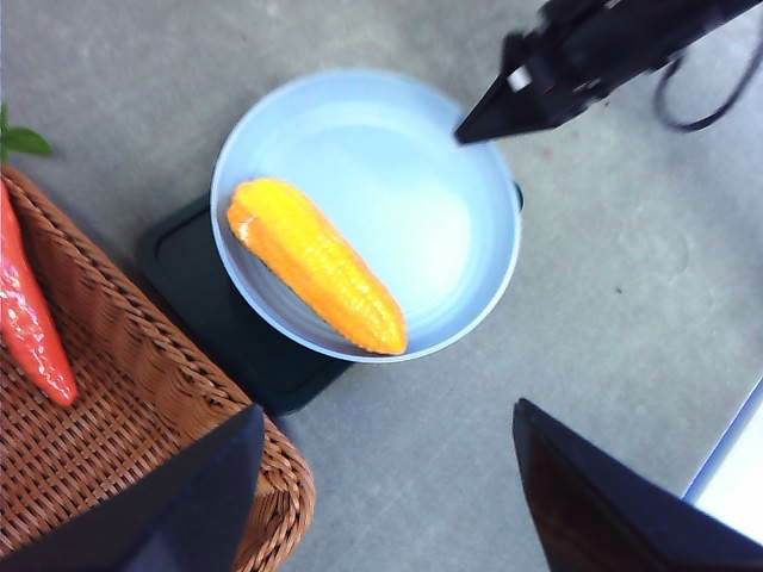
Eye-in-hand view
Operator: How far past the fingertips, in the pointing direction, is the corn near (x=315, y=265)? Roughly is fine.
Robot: Around 21 centimetres to go.
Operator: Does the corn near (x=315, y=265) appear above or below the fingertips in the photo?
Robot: The corn near (x=315, y=265) appears above the fingertips in the photo.
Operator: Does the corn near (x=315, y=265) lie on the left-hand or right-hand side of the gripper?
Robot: My answer: left.
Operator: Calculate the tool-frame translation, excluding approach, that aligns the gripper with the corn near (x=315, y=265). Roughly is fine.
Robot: You'd move 5 centimetres to the left and 3 centimetres down.
